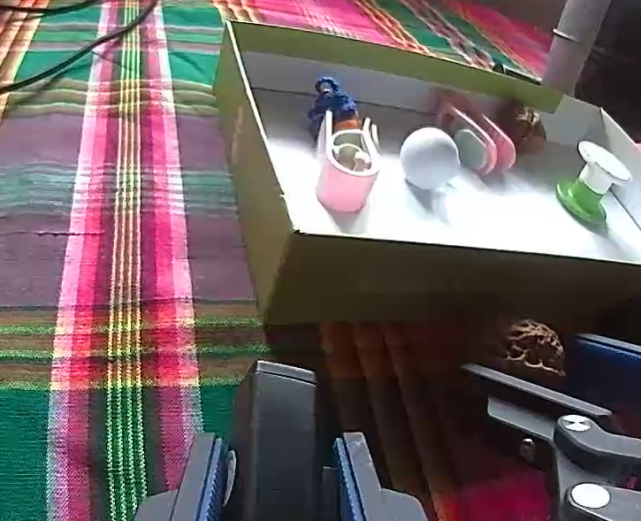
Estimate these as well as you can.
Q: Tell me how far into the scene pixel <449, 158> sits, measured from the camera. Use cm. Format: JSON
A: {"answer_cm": 21.8}
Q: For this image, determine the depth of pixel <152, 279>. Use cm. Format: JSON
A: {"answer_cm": 15.6}
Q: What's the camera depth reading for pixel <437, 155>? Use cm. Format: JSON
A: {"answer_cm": 21.8}
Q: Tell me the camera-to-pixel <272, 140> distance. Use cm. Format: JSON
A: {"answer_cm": 22.4}
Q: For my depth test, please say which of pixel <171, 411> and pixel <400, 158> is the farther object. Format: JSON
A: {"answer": "pixel <400, 158>"}
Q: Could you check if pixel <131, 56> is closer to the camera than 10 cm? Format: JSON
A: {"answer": false}
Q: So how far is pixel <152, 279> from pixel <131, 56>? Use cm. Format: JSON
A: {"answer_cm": 15.3}
